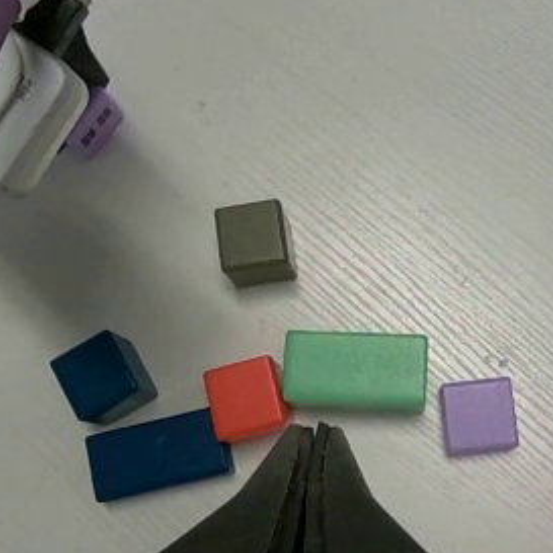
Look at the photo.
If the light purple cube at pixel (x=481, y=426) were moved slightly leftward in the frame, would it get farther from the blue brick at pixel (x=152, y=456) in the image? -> no
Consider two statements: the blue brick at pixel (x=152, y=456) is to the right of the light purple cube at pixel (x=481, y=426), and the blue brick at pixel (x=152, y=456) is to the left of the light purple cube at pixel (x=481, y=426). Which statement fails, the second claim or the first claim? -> the first claim
